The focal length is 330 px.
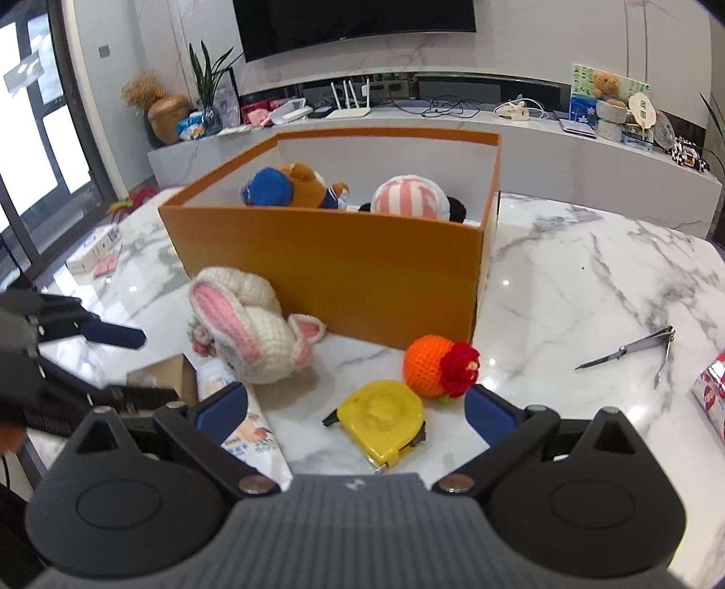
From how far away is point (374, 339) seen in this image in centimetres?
27.8

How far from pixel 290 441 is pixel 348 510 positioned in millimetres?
194

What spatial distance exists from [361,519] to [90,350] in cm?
44.1

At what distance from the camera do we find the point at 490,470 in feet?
0.197

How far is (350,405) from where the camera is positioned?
21.5 centimetres

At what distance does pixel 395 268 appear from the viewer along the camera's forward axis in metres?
0.221

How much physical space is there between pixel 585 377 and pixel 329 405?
0.204 meters

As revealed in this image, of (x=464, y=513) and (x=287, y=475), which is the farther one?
(x=287, y=475)

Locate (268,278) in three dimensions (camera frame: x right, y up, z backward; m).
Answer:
(-0.079, 0.019, -0.280)

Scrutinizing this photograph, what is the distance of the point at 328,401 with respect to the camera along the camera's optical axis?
9.78 inches

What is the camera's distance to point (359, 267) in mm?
233

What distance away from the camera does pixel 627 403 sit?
0.189 meters

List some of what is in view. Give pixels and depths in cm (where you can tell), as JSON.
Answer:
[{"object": "red flower", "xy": [457, 370], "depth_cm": 20.3}, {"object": "pink-striped plush", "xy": [408, 200]}, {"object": "yellow tape measure", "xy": [383, 419]}, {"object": "white marble table", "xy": [589, 281]}, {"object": "metal nail clipper", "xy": [640, 343], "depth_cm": 22.9}, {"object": "blue cap", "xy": [290, 186]}]

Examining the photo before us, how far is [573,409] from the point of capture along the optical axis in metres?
0.199

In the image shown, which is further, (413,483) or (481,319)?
(481,319)

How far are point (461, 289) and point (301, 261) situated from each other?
0.120m

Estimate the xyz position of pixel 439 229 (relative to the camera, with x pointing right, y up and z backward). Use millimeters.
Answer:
(45, 42, -188)
